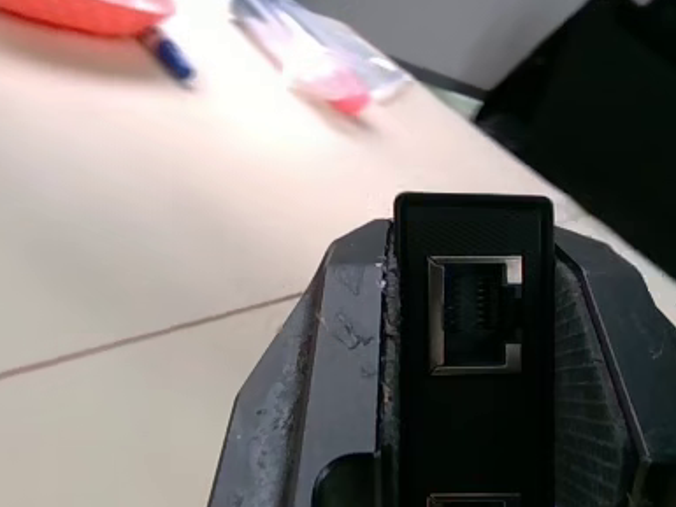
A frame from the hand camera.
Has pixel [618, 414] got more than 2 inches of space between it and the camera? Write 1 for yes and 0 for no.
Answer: 1
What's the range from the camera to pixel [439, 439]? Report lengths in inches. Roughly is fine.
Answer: 3
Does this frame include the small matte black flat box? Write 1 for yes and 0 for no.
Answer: 1
